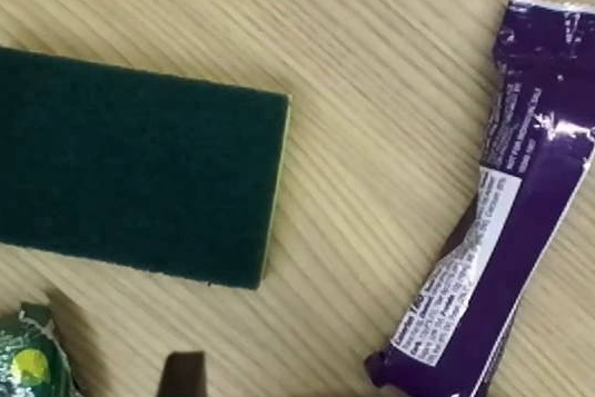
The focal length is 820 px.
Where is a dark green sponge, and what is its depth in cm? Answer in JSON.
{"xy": [125, 156], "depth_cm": 28.6}
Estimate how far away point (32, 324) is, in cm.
30.6
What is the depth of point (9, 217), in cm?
29.7
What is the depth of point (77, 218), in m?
0.293
